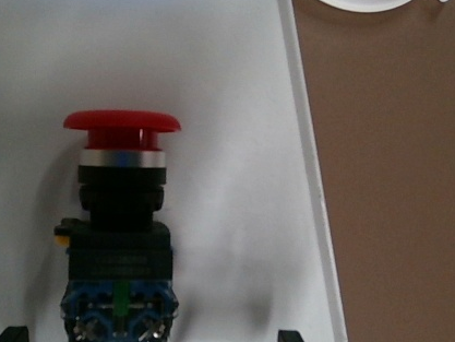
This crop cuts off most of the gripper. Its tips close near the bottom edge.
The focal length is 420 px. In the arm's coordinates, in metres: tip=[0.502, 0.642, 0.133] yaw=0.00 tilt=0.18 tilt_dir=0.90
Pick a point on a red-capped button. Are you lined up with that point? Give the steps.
Red-capped button: at (112, 129)
Going straight down, the gripper lands at: (157, 340)
Offset right in the image ≈ -0.015 m
Offset up in the image ≈ 0.077 m
Image right, in the arm's axes = (cos(yaw), sin(yaw)) = (cos(0.00), sin(0.00)) = (1.000, 0.000)
Image up, in the arm's axes = (-sin(yaw), cos(yaw)) = (0.000, 1.000)
Move = offset right × image right + offset up × image up = -0.015 × (1.000, 0.000) + 0.077 × (0.000, 1.000) = (-0.015, 0.077) m
New position = tip + move = (0.502, 0.642) + (-0.015, 0.077) = (0.487, 0.719) m
Distance to move = √((-0.015)² + 0.077²) = 0.078 m
Lined up (within 0.02 m)? 0.078 ≥ 0.02, so no
